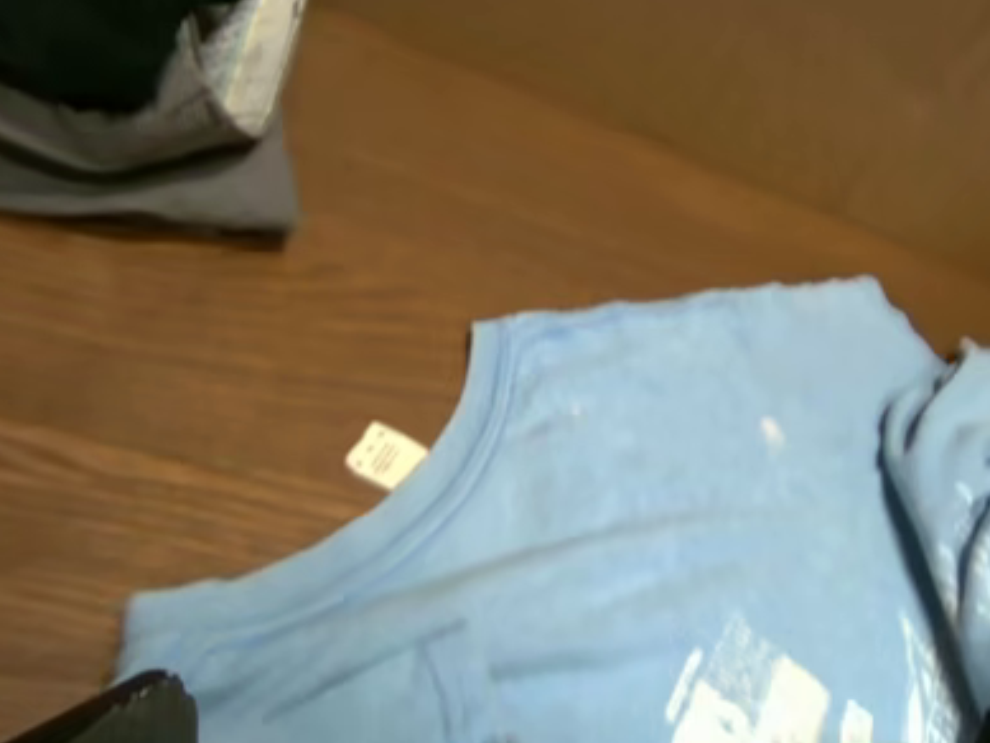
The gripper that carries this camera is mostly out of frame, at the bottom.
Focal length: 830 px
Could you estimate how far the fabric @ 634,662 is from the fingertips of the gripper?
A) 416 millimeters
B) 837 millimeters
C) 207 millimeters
C

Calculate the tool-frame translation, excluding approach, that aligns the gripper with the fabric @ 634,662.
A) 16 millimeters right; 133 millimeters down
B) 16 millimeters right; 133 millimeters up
A

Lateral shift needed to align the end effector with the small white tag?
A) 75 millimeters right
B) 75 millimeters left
B

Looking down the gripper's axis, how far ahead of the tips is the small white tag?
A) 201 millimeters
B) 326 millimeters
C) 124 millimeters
A

